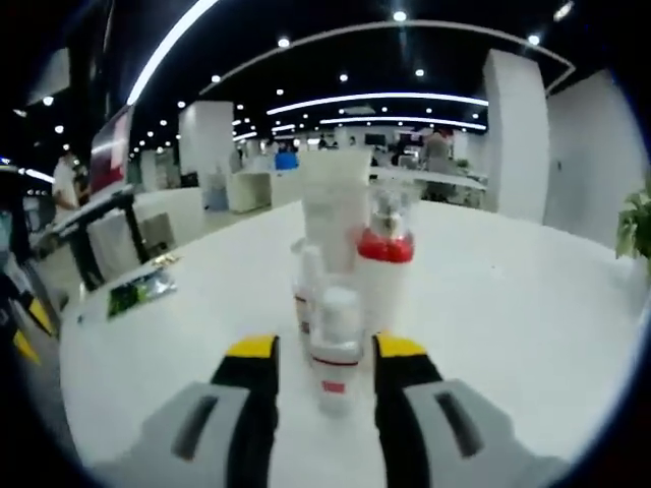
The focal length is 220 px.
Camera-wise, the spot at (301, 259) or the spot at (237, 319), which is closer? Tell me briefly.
It looks like the spot at (301, 259) is nearer.

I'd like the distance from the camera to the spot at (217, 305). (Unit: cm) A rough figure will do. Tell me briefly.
Its depth is about 26 cm.

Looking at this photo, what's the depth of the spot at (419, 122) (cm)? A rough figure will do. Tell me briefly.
The camera is 459 cm from the spot at (419, 122).

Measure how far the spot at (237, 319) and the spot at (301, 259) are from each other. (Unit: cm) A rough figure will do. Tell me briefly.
Around 15 cm.

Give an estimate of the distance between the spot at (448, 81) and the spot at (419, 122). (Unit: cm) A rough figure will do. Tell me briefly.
Close to 185 cm.

